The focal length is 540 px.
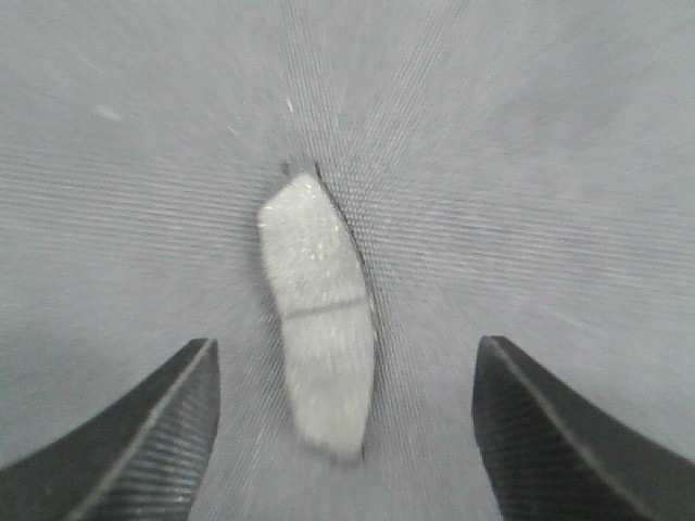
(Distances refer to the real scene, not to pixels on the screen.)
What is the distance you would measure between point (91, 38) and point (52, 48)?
0.02m

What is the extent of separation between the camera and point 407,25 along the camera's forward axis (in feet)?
0.71

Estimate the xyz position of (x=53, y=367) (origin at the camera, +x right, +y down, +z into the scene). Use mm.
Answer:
(-115, 49, 213)

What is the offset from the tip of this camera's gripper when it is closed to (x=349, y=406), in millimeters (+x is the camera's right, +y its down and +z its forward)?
(1, 34, 90)

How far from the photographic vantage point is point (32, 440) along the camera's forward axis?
21.2cm

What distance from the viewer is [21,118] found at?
21.4cm

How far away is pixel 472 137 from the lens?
0.704 ft

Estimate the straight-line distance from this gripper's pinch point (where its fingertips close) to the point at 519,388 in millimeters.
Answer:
40

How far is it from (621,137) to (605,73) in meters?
0.03

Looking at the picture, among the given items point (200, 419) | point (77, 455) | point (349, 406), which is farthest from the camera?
point (349, 406)

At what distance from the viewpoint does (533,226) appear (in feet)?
0.70

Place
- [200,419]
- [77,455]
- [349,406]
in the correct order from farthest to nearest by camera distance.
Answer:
[349,406] → [200,419] → [77,455]

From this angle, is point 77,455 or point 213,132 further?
point 213,132

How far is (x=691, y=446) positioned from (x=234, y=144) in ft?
0.71

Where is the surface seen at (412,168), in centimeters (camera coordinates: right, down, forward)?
(2.6, -3.0, 21.4)

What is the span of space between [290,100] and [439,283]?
94 millimetres

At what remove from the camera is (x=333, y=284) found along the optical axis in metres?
0.21

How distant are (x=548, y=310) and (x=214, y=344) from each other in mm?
147

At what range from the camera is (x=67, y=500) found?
0.202ft

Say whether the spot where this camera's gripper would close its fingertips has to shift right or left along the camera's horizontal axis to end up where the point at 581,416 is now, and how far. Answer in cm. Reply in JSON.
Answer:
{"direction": "right", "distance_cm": 3.7}

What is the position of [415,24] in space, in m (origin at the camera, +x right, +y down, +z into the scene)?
(0.028, -0.087, 0.215)

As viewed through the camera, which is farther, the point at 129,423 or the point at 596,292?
the point at 596,292

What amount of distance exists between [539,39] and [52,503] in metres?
0.22

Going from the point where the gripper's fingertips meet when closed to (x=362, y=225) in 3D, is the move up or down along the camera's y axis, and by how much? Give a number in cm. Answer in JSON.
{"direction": "up", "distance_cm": 3.7}

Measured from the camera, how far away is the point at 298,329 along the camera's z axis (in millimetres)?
211

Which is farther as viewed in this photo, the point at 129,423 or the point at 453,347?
the point at 453,347

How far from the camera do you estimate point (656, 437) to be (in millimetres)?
212
